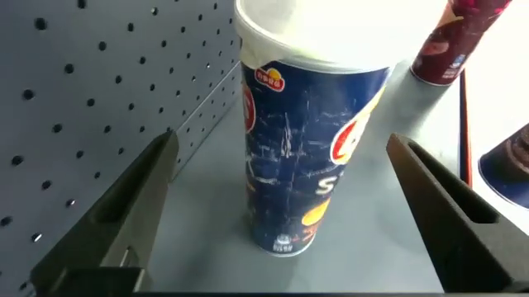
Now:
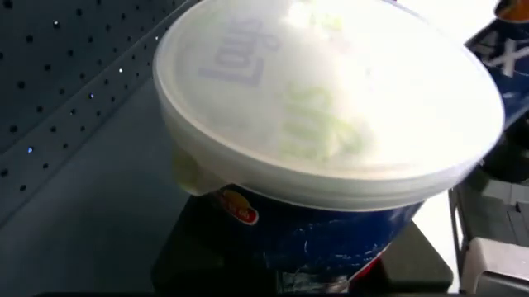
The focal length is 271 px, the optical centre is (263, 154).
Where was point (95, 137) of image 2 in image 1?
[213, 139]
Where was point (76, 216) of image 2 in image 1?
[208, 207]
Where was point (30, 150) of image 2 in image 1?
hidden
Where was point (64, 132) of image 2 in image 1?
[195, 134]
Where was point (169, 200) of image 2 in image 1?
hidden
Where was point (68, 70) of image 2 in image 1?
[204, 82]
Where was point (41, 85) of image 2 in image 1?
[189, 95]
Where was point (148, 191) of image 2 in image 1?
hidden
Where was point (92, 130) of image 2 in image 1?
[211, 133]
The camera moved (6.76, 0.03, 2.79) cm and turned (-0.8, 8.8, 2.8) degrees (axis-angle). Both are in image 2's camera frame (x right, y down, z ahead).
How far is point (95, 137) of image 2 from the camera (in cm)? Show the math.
Match in image 1: (213, 139)
Lens distortion: small
With the camera's turn undone = (213, 139) rotated by (0.8, -8.8, -2.8) degrees = (167, 138)
Disparity in x = 167 - 95 = 72 px
Pixels from centre = 167 - 263 = -96 px
Depth = (focal length * move right - pixels from centre * move ahead) / disparity = (271 * 6.76 - (-96) * 2.79) / 72 = (1831.96 - (-267.84)) / 72 = 2099.8 / 72 = 29.2 cm
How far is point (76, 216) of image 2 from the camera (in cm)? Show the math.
Match in image 1: (208, 207)
Lens distortion: small
With the camera's turn undone = (208, 207) rotated by (0.8, -8.8, -2.8) degrees = (166, 209)
Disparity in x = 166 - 76 = 90 px
Pixels from centre = 166 - 263 = -97 px
Depth = (focal length * move right - pixels from centre * move ahead) / disparity = (271 * 6.76 - (-97) * 2.79) / 90 = (1831.96 - (-270.63)) / 90 = 2102.59 / 90 = 23.4 cm
